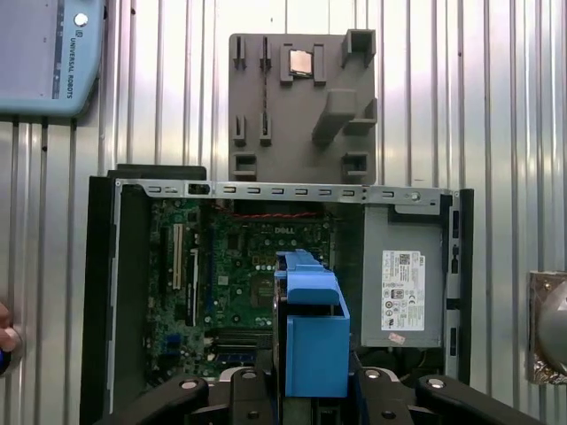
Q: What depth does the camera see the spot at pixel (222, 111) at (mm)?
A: 502 mm
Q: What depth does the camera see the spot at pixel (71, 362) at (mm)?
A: 485 mm
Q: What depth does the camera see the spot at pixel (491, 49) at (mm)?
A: 521 mm
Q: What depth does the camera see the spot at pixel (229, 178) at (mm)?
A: 488 mm
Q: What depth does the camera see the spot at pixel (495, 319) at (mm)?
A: 509 mm
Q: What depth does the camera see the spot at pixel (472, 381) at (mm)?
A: 506 mm
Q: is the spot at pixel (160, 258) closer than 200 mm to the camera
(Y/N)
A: N
